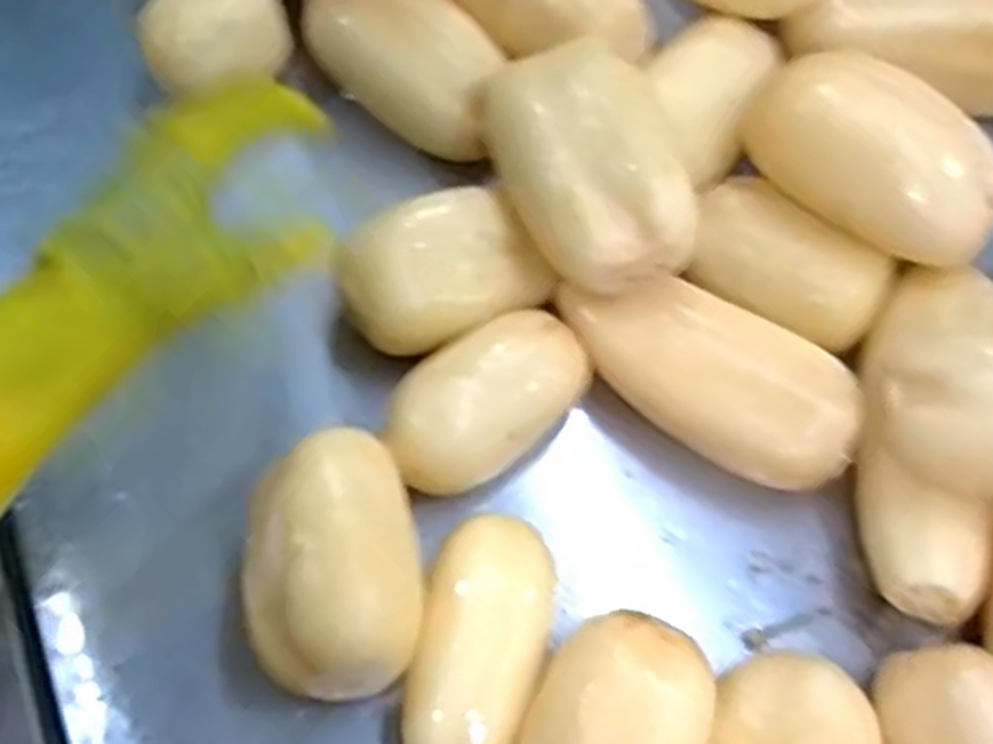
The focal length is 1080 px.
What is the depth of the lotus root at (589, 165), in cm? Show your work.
Edges: (543, 51), (631, 288)
Real size ≈ 12.9 cm
Size in the image = √((631 - 543)² + (288 - 51)²) = 253 px
Distance = focal length × real size / size in the image = 1080 × 12.9 / 253 = 55.1 cm
